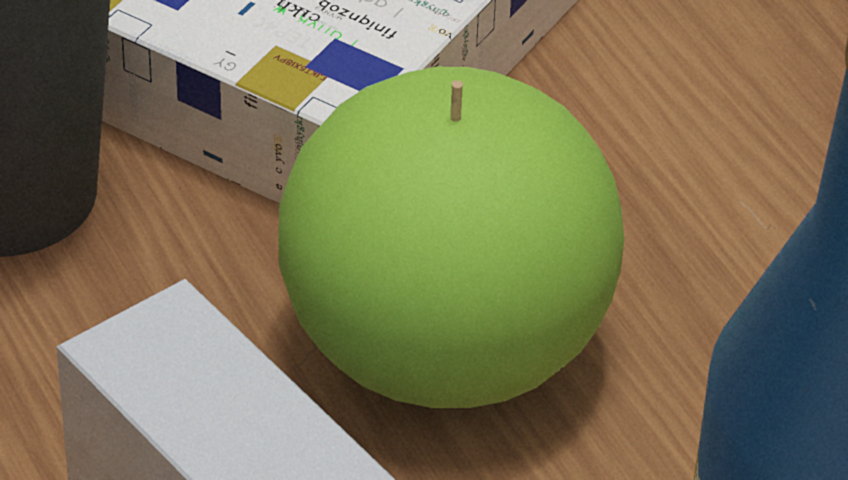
(1) Find the depth of the spot at [653, 295]. Answer in cm. Roughly is fine.
Solution: Around 75cm.
(2) Which is the closer of the two, the spot at [784, 382] or the spot at [529, 438]?
Solution: The spot at [784, 382].
(3) What distance is the spot at [490, 460] from the camera at, in cm? Roughly is fine.
Solution: Around 71cm.
(4) Looking at this photo, what's the depth of the spot at [603, 136], in cm? Roughly is fine.
Solution: Around 79cm.
(5) What's the distance from my viewpoint to the spot at [513, 351], in cm? Roughly is fine.
Solution: Around 68cm.
(6) Please tell me the depth of the spot at [266, 80] as seen from the camera. Answer in cm. Roughly is fine.
Solution: Around 75cm.
(7) Roughly how far is the spot at [529, 438] from the spot at [784, 382] in the actual scene, in cm? Roughly is fine.
Solution: Around 20cm.
